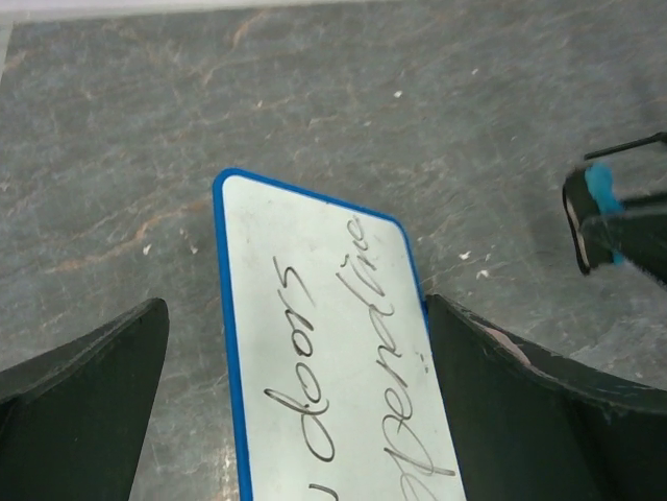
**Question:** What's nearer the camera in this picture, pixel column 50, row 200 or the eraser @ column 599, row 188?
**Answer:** eraser @ column 599, row 188

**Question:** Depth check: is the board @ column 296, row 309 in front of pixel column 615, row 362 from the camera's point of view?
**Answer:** yes

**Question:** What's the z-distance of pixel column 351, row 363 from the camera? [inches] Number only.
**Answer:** 12.3

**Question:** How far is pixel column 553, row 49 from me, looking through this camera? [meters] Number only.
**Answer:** 0.556

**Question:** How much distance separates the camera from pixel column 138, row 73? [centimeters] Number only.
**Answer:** 51.3

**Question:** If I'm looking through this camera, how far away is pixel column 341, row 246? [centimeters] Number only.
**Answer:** 35.4

